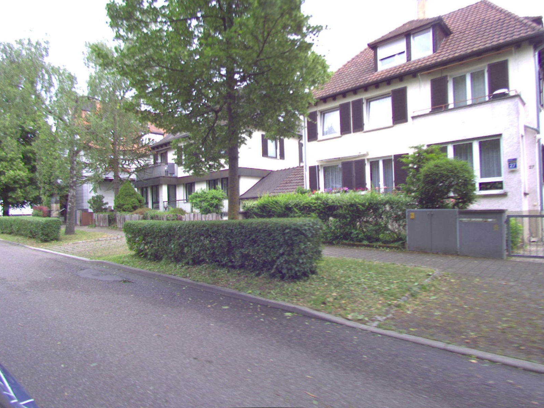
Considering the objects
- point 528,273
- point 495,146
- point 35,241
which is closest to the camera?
point 528,273

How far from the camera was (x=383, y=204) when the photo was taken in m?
9.93

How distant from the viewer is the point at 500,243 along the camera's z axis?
25.8 ft

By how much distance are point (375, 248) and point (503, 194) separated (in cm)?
496

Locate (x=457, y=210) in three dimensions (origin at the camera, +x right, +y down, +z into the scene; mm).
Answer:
(5427, 174, 9995)

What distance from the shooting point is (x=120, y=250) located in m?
12.0

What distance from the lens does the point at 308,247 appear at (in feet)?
18.9

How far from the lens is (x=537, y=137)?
11.6 m

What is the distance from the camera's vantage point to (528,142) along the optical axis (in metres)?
11.8

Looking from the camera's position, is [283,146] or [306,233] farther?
[283,146]

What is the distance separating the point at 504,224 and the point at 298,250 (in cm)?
519

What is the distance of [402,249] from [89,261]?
885 cm

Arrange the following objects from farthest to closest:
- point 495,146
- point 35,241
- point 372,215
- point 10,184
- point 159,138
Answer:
point 159,138 → point 10,184 → point 35,241 → point 495,146 → point 372,215

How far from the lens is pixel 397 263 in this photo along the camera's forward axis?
764 cm

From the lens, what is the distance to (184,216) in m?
18.9

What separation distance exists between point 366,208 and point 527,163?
6.25m

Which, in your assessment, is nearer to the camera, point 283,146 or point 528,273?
point 528,273

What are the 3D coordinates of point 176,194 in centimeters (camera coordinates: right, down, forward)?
(-867, -85, 3076)

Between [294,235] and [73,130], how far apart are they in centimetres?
1351

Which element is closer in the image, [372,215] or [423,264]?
[423,264]

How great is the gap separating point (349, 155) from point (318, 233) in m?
11.0

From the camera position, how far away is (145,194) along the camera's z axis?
28.3m

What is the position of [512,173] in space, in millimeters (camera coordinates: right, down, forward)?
(7741, -944, 10988)
